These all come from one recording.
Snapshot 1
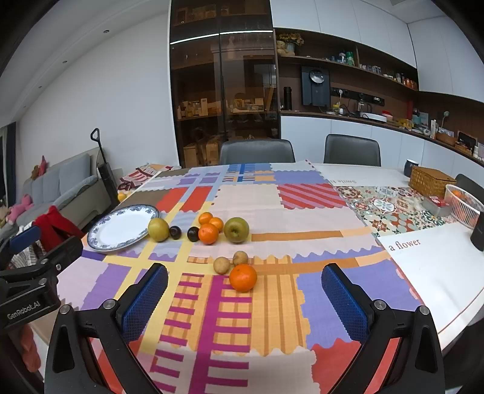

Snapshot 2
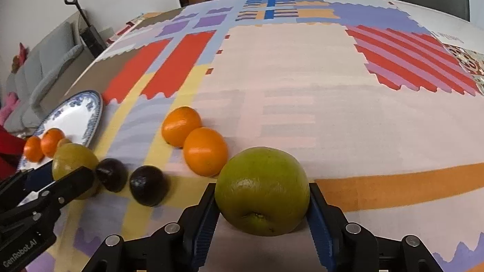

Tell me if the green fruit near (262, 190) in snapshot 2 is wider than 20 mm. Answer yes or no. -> Yes
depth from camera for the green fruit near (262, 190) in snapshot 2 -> It's 88 mm away.
